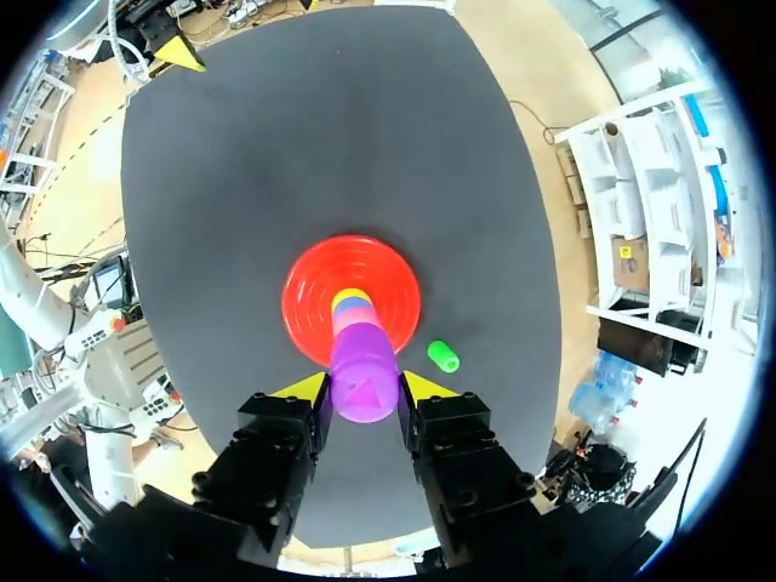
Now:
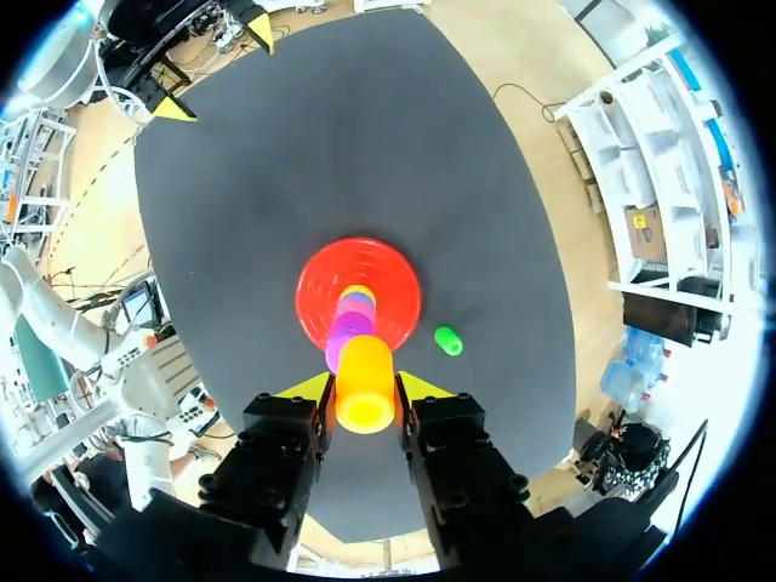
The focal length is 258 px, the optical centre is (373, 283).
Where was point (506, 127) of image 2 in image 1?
[522, 143]
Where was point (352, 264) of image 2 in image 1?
[349, 265]
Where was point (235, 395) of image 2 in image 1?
[206, 394]
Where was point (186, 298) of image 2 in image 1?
[160, 282]
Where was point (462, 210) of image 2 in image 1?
[470, 220]
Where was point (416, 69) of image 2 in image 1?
[440, 70]
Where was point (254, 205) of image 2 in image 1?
[247, 186]
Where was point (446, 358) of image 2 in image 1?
[442, 374]
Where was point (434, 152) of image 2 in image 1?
[449, 156]
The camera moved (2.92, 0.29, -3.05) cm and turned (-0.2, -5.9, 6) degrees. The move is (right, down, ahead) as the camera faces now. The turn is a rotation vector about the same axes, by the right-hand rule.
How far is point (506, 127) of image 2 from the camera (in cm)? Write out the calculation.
Same point in image 1: (522, 143)
Lens distortion: too large to triangulate
Estimated depth ~ 32.6 cm
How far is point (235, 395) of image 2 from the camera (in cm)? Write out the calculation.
Same point in image 1: (206, 394)
Lens distortion: too large to triangulate
Estimated depth ~ 37.2 cm
